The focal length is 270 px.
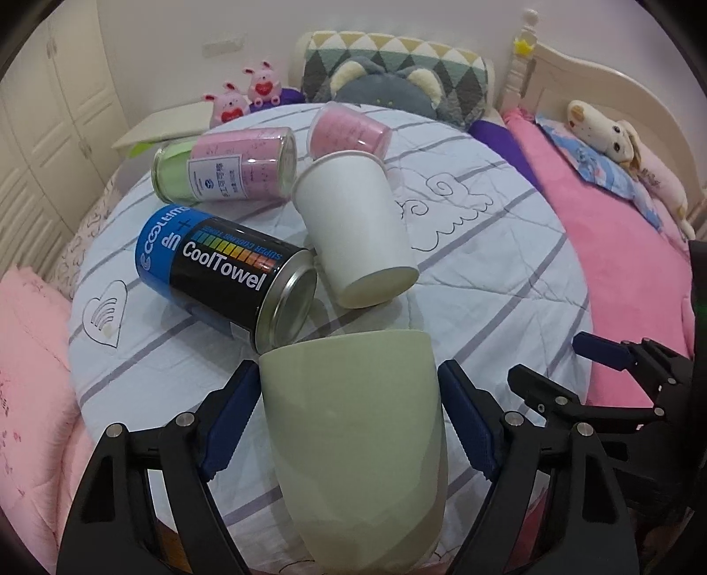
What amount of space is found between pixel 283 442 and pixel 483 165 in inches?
13.75

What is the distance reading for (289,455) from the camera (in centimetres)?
8.8

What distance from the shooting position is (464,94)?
695mm

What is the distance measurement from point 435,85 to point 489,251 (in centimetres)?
77.8

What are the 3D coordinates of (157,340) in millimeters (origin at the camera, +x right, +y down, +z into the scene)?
(-138, 36, 160)

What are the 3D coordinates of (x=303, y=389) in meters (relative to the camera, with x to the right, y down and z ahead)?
(-0.015, 0.033, 0.087)

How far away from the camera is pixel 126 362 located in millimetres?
149

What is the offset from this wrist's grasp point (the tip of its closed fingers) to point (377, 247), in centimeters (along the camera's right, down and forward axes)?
(1.6, -5.8, 1.2)

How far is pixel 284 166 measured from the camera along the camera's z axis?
0.204m

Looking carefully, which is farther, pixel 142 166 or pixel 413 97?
pixel 142 166

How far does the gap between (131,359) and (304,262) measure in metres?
0.153

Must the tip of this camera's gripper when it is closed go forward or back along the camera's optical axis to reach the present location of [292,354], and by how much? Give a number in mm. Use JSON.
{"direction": "back", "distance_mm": 40}

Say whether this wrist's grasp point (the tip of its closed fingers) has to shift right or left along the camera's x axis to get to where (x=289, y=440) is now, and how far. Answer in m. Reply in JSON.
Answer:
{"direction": "left", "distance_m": 0.021}

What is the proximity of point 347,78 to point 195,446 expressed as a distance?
959 millimetres

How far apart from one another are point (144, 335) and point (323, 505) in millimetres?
173

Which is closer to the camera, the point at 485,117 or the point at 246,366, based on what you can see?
the point at 246,366

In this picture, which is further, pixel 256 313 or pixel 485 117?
pixel 485 117

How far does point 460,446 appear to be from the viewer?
132 millimetres

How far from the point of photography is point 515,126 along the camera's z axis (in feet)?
2.421

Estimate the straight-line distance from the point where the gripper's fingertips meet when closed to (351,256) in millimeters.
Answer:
53

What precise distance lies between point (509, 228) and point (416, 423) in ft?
0.729

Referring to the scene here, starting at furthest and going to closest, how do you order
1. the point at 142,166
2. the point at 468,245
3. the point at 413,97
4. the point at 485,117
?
the point at 142,166, the point at 485,117, the point at 413,97, the point at 468,245

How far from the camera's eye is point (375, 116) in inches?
13.50

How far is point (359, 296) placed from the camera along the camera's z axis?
0.504 ft

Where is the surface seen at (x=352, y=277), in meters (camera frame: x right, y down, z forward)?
(0.003, -0.007, 0.137)

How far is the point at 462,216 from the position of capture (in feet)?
0.760

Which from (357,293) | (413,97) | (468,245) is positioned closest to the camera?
(357,293)
